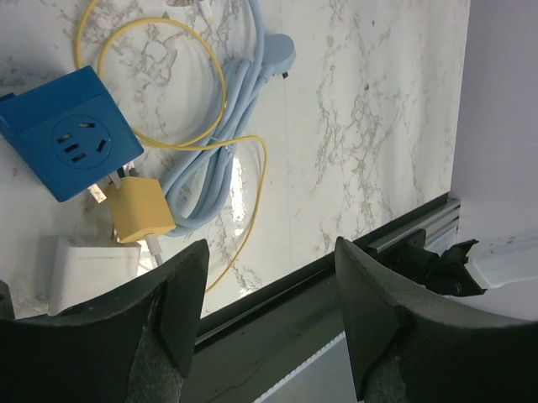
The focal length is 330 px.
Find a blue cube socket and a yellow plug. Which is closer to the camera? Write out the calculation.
Blue cube socket: at (72, 129), depth ≈ 18.5 cm
Yellow plug: at (142, 208), depth ≈ 23.8 cm
Depths: 18.5 < 23.8
Answer: blue cube socket
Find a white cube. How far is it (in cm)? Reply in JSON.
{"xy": [88, 269], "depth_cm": 23.2}
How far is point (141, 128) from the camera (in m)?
0.268
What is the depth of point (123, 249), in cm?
24.6
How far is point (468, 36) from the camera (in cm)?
70.3
